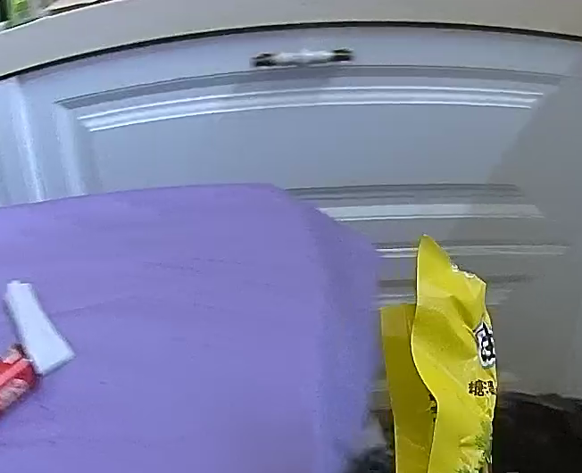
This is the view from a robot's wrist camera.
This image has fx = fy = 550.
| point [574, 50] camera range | 613 mm. |
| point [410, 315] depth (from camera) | 126 mm. |
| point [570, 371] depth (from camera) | 802 mm. |
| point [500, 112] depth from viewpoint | 665 mm. |
